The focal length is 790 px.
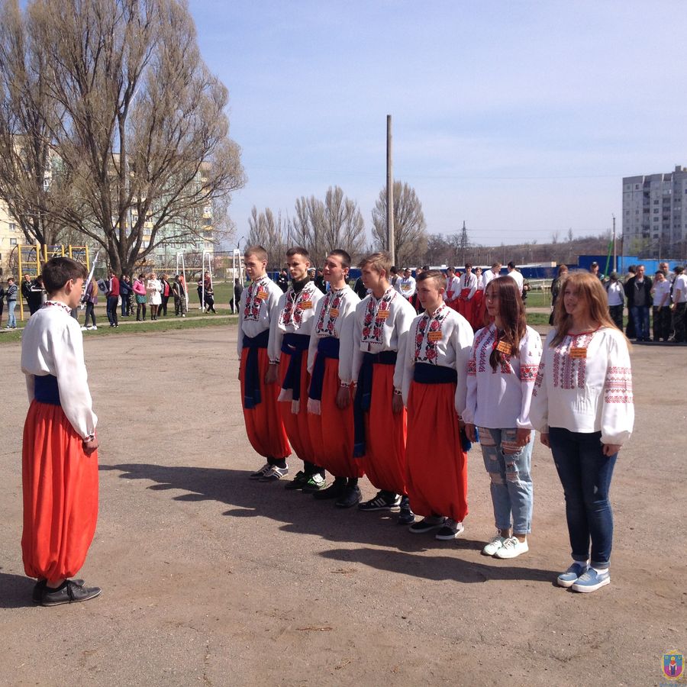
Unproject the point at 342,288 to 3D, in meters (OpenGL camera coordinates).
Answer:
(-0.01, 0.46, -6.58)

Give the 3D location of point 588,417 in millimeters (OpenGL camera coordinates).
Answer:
(1387, -421, -4445)

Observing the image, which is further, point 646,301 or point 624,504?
point 646,301

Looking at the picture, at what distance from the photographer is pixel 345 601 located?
4.59 meters

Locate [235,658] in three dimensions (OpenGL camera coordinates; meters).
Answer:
(-0.54, -1.57, -3.92)

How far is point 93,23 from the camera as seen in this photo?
106 feet

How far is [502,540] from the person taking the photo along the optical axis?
5.34m

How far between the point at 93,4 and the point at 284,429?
30.5 meters

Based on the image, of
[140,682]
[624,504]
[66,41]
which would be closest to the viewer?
[140,682]

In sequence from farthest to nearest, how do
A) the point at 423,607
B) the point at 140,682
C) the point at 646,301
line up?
the point at 646,301 → the point at 423,607 → the point at 140,682

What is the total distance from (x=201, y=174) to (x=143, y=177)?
2857mm

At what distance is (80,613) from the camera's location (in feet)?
14.7

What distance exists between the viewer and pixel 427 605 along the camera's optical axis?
4.51 meters

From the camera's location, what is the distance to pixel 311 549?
17.9 feet

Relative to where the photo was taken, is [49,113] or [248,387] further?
[49,113]

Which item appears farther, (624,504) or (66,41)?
(66,41)

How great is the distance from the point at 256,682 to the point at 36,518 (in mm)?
1688

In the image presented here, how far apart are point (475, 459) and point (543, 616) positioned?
374cm

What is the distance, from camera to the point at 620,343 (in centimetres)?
451

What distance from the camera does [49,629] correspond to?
14.0 ft

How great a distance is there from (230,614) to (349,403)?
2.34 m

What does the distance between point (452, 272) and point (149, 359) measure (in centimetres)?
888

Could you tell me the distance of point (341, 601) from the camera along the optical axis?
15.1 ft
